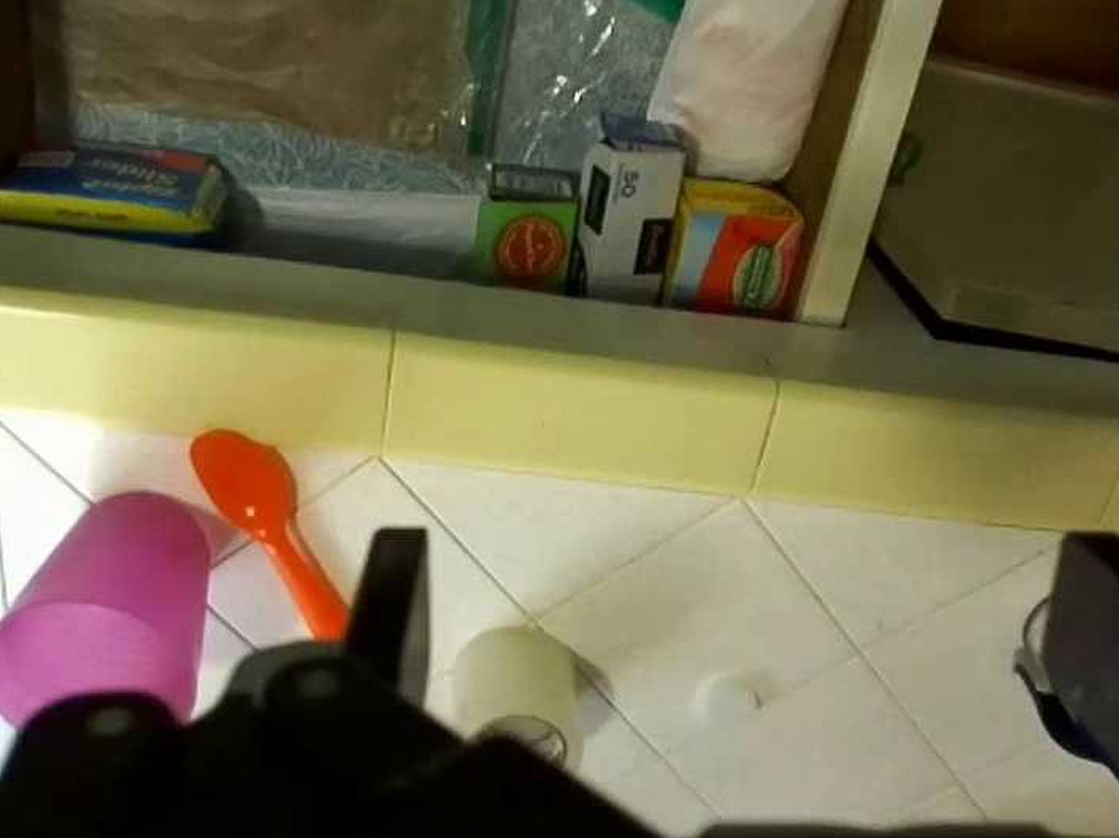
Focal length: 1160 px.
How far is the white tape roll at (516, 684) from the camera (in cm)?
51.8
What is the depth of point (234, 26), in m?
0.567
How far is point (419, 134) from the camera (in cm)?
60.1
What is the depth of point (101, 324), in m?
0.432
